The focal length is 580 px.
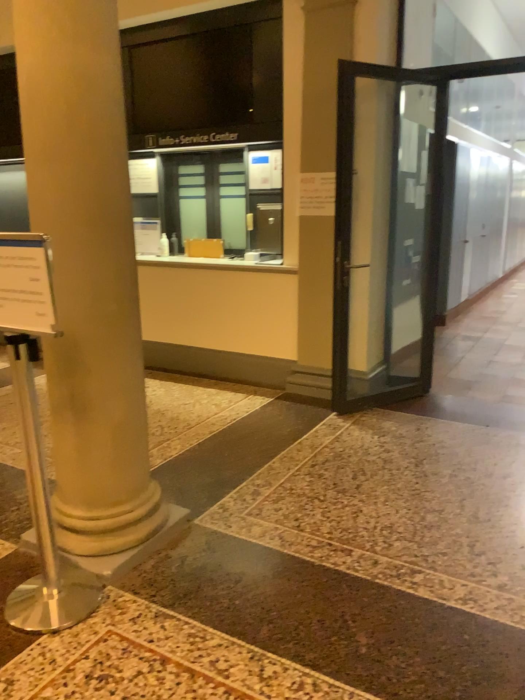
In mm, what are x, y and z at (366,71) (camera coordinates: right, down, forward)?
(678, -1751, 3744)

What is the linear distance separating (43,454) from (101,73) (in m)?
1.37

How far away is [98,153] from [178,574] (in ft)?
5.43

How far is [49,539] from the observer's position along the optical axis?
2127mm

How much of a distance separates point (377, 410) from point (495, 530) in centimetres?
163

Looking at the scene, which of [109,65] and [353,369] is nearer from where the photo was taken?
[109,65]

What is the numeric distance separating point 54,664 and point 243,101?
414 cm

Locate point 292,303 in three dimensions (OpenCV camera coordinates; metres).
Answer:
(0.25, -0.31, 4.57)

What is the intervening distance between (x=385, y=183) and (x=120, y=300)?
2.56 m

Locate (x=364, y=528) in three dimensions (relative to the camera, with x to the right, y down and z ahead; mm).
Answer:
(468, 848, 2652)

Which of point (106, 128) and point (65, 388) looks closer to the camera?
point (106, 128)

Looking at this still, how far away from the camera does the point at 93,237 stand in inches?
85.7

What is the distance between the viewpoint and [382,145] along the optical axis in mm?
4047

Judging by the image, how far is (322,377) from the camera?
4465 mm

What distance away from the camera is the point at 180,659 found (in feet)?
6.22

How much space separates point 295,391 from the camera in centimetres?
455

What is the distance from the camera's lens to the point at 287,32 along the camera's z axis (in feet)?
13.0

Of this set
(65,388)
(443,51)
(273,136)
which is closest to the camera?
(65,388)

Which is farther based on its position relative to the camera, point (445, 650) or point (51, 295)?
point (51, 295)

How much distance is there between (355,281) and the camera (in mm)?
4254

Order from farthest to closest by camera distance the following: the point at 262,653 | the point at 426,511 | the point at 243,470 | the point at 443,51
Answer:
the point at 443,51 > the point at 243,470 > the point at 426,511 > the point at 262,653

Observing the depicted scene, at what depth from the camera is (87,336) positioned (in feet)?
7.38

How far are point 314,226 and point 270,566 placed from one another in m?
2.61
